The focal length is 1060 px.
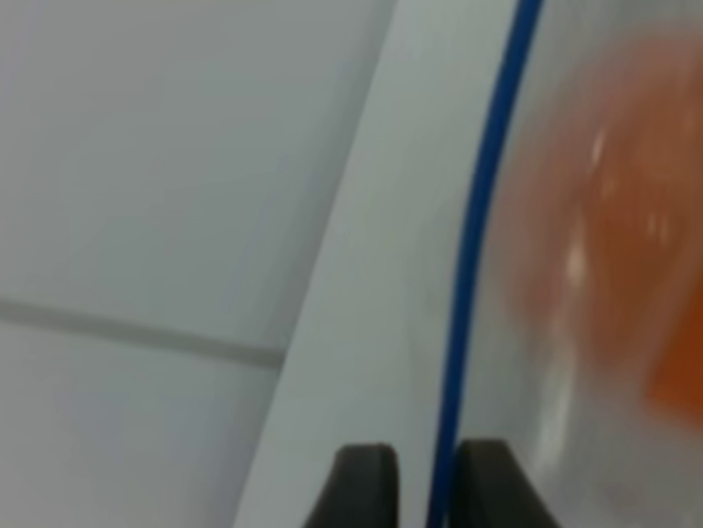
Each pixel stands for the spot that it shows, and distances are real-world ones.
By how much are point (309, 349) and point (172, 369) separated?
0.201ft

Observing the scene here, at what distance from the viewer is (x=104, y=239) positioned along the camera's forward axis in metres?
0.41

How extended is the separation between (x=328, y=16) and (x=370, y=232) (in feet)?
0.30

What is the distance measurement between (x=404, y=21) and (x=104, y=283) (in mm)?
149

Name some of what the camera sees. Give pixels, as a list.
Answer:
- blue strip (481, 206)

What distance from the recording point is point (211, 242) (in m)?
0.41

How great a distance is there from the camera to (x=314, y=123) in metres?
0.41

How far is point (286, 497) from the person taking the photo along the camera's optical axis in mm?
380

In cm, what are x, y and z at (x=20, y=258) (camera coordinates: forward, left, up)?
(40.7, 12.4, 0.2)

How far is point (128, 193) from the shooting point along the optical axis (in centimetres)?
40.9

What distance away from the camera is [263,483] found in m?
0.38

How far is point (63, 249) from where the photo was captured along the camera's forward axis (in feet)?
1.34

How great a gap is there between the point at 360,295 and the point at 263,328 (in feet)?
0.16

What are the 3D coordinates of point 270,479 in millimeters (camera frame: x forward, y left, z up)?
(381, 28, -76)

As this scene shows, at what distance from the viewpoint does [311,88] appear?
41.4 centimetres
